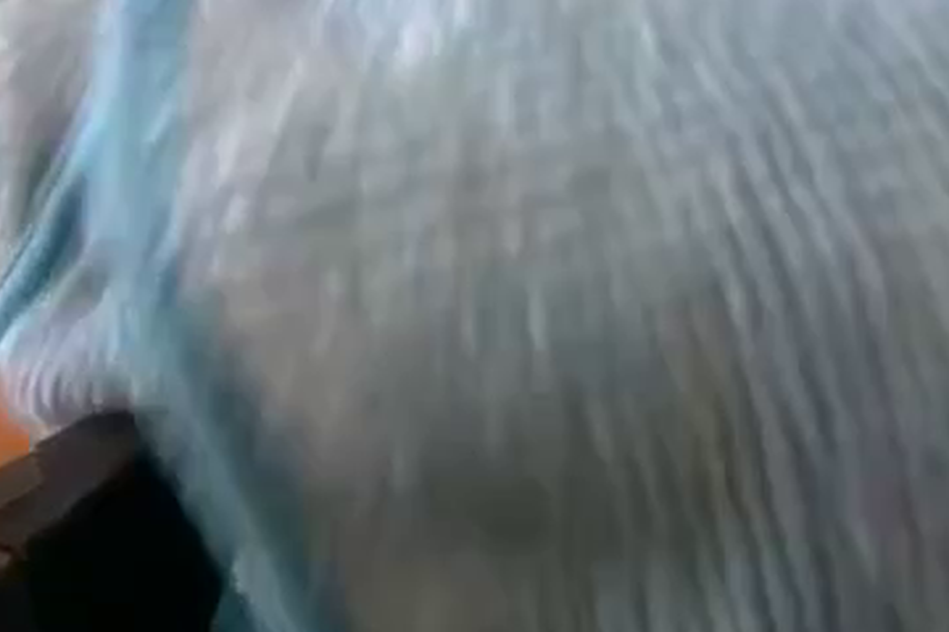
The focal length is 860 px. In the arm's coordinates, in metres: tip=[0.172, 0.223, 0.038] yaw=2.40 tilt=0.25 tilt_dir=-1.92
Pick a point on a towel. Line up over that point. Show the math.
Towel: at (678, 283)
Spot straight below the gripper: (556, 391)
Gap right in the image: about 0.009 m
Gap up in the image: about 0.021 m
Image right, in the arm's axes = (cos(yaw), sin(yaw)) = (cos(2.40), sin(2.40)) = (-0.737, 0.675)
Image up, in the arm's axes = (-sin(yaw), cos(yaw)) = (-0.675, -0.737)
Move = gap right * image right + gap up * image up = 0.009 * (-0.737, 0.675) + 0.021 * (-0.675, -0.737) = (-0.021, -0.009) m
New position = tip + move = (0.172, 0.223) + (-0.021, -0.009) = (0.151, 0.214) m
Length of the move = sqrt((-0.021)^2 + (-0.009)^2) = 0.023 m
Lined up before the move (within 0.02 m)? 0.023 >= 0.02, so no
